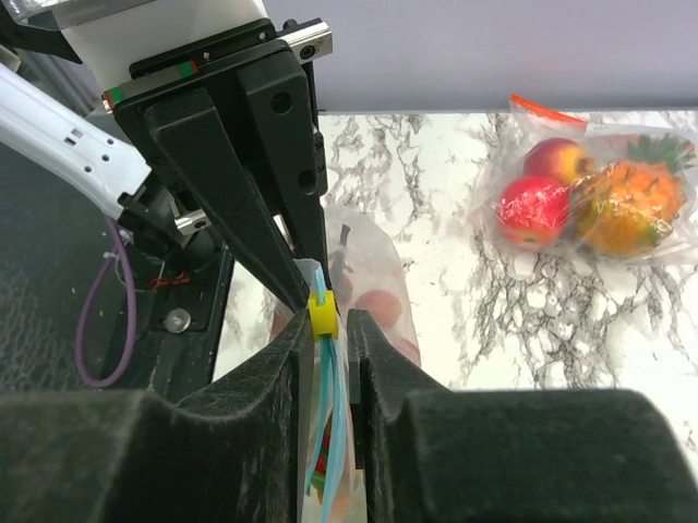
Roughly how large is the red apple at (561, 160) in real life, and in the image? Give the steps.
True size ≈ 7.2 cm
Opposite edges: (529, 152), (594, 169)
Apparent size = √((594 − 529)² + (169 − 152)²) = 67 px
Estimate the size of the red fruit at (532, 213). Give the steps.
True size ≈ 8.1 cm
Opposite edges: (524, 248), (542, 176)
Apparent size = √((542 − 524)² + (248 − 176)²) = 74 px
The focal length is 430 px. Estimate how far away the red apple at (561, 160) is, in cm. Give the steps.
Depth = focal length × true size / apparent size = 430 × 7.2 / 67 = 46.2 cm
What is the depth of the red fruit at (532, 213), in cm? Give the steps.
Depth = focal length × true size / apparent size = 430 × 8.1 / 74 = 47.1 cm
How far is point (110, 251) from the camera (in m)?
0.55
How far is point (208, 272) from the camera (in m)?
0.52
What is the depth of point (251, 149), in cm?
15.6
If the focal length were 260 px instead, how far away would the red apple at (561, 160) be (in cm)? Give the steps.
Depth = focal length × true size / apparent size = 260 × 7.2 / 67 = 27.9 cm
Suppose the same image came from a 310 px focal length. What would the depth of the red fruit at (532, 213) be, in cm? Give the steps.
Depth = focal length × true size / apparent size = 310 × 8.1 / 74 = 33.9 cm
